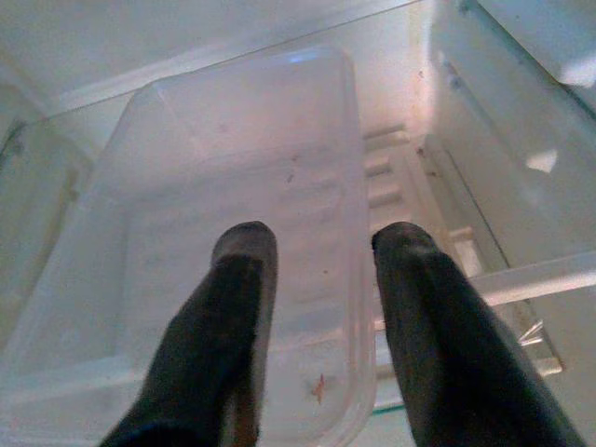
Question: what is distance of the spot at (464, 280) to the camera
I need it in centimeters. Answer in a sentence.
Answer: Seen from the camera, the spot at (464, 280) lies at a depth of 7.1 cm.

Question: Range to the spot at (495, 259) in centimeters? Answer in a sentence.
Answer: The camera is separated from the spot at (495, 259) by 28.9 cm.

Question: Could you tell me how far apart the spot at (514, 28) and the spot at (41, 214) really are in centimeters? Answer in a sentence.
Answer: Going straight from the spot at (514, 28) to the spot at (41, 214) covers 37.1 cm.

Question: Of the spot at (436, 277) and the spot at (41, 214), which has the smaller depth? Answer in a sentence.
Answer: Between the spot at (41, 214) and the spot at (436, 277), the nearer to the camera turns out to be the spot at (436, 277).

Question: Estimate the true distance between the spot at (415, 281) and the spot at (495, 259). I need it in centimeters. Answer in a sentence.
Answer: The straight-line distance between the spot at (415, 281) and the spot at (495, 259) is 25.4 cm.

Question: What is the distance between the camera and the spot at (415, 281) in centimeters? Answer in a sentence.
Answer: The spot at (415, 281) has a depth from the camera of 7.1 cm.

